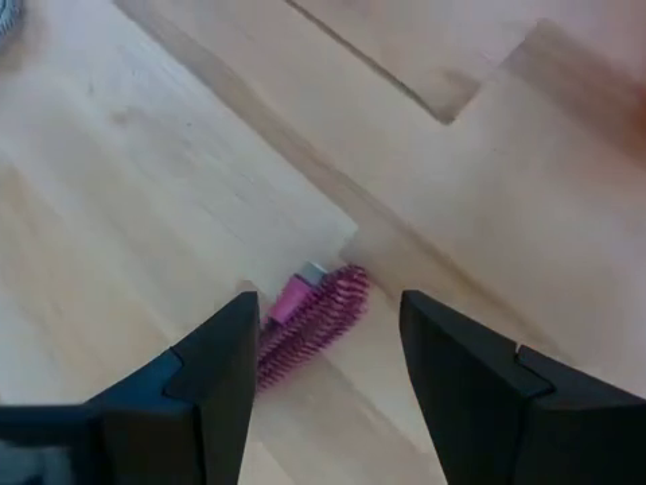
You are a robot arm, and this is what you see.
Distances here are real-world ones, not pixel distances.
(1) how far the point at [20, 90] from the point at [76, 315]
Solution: Roughly 10.8 centimetres in a straight line.
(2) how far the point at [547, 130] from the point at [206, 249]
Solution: Roughly 12.5 centimetres in a straight line.
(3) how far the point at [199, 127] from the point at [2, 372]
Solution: Roughly 15.4 centimetres in a straight line.
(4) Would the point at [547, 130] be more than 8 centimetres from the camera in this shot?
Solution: Yes
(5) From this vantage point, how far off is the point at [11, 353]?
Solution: About 19.8 centimetres.
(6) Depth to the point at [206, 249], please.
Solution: The camera is 17.0 centimetres from the point at [206, 249].
